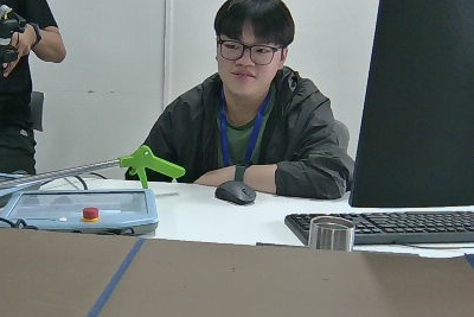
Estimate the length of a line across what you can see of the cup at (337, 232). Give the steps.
Physical span ≈ 5.5 cm
Edges: (310, 231), (354, 234)
Span in pixels = √((354 − 310)² + (234 − 231)²) = 44 px
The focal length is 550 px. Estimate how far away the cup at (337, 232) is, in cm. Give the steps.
Depth = focal length × physical span ÷ span in pixels = 550 × 5.5 ÷ 44 = 68.8 cm
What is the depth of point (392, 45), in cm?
68.6
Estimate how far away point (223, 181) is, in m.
1.365
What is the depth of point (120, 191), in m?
1.193
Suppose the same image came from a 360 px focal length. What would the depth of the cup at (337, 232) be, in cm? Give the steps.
Depth = focal length × physical span ÷ span in pixels = 360 × 5.5 ÷ 44 = 45.0 cm
